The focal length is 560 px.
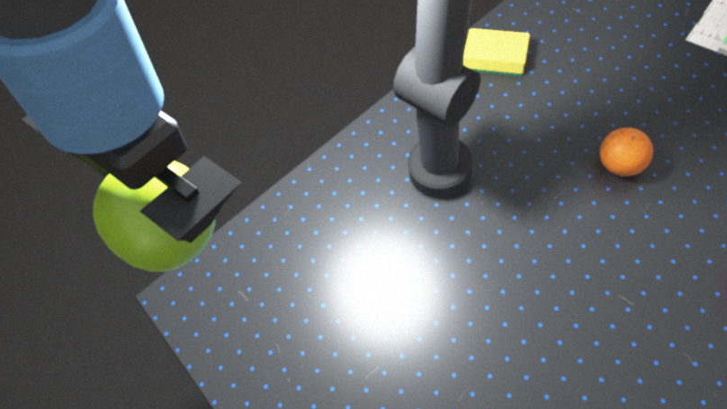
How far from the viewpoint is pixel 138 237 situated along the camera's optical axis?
0.358m

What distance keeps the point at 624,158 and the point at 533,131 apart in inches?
5.46

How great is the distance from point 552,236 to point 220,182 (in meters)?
0.531

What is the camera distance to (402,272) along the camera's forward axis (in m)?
0.743

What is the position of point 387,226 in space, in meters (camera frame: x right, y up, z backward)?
(0.034, -0.031, -0.778)

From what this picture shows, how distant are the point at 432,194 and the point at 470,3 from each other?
29.8cm

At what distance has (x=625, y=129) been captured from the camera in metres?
0.734

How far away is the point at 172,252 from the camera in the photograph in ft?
1.217

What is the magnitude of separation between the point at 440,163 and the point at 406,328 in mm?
218

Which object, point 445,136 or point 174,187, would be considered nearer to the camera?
point 174,187

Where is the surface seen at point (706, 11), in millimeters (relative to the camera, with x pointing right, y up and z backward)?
(541, 304, -875)

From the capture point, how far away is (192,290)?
775 millimetres

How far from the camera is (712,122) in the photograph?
78.2cm

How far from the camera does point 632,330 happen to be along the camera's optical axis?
667mm

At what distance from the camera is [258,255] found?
0.785 m

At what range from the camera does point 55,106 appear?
263mm

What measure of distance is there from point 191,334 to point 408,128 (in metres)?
0.428

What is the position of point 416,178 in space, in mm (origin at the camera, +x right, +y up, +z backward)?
(72, 36, -770)

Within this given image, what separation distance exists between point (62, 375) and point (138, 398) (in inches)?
9.61
